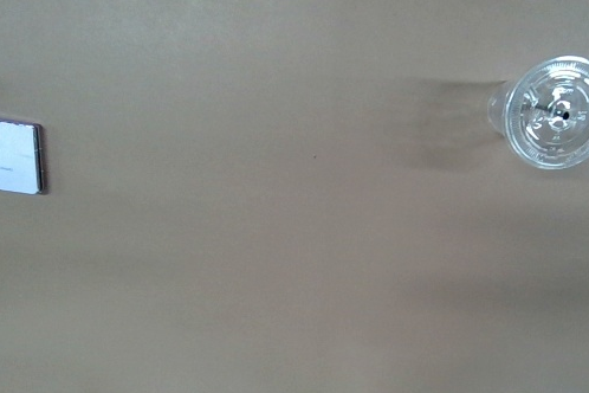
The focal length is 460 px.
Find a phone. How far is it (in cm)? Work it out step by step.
Position in the image: (8, 155)
Edge pixels: (11, 120), (11, 192)
Apparent size = 192 − 120 = 72 px
Actual size ≈ 8.8 cm
Depth = focal length × actual size / apparent size = 460 × 8.8 / 72 = 56.2 cm
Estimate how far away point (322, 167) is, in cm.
57.1
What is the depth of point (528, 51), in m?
0.523
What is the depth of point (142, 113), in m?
0.549
